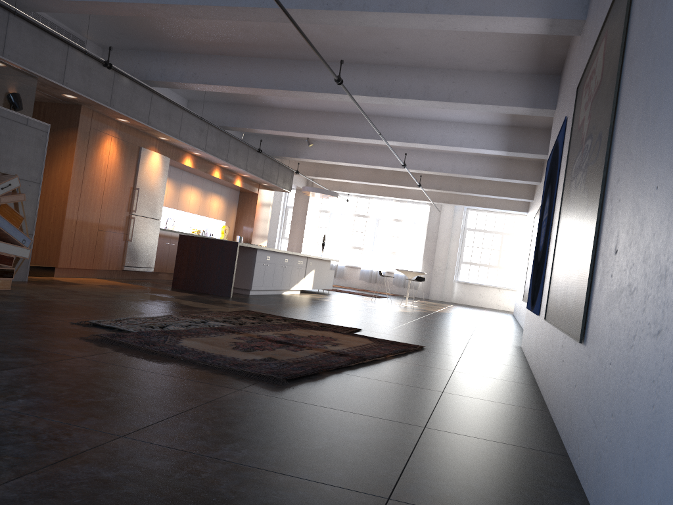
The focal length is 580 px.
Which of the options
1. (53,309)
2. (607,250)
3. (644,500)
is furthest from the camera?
(53,309)

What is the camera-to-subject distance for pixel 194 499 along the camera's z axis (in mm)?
1860

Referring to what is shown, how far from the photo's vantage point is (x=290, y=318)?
7840 mm

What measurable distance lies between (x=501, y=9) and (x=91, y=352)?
15.8 feet

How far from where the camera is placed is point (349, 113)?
39.7ft

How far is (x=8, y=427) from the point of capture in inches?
89.4

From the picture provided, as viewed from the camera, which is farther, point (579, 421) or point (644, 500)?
point (579, 421)

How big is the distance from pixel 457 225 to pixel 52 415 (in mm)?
21064

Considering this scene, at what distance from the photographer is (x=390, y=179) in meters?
17.8

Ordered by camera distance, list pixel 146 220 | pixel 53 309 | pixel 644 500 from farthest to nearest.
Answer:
1. pixel 146 220
2. pixel 53 309
3. pixel 644 500

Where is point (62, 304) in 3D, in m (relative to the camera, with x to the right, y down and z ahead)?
(-3.09, 0.41, 6.03)

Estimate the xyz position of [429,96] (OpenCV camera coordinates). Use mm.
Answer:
(1029, -2543, 8801)

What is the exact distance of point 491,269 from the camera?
2274 cm

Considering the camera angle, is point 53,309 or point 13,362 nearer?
point 13,362

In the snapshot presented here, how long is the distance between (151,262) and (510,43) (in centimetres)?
769

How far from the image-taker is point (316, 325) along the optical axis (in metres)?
7.33

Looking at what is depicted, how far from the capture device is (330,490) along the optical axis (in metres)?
2.10

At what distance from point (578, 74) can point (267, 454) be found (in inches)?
190

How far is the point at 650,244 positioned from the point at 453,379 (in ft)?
10.2

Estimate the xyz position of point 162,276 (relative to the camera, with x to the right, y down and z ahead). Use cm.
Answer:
(-410, 23, 1202)

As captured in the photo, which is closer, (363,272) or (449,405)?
(449,405)

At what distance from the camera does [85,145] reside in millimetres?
9257

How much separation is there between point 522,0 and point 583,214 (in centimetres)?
309
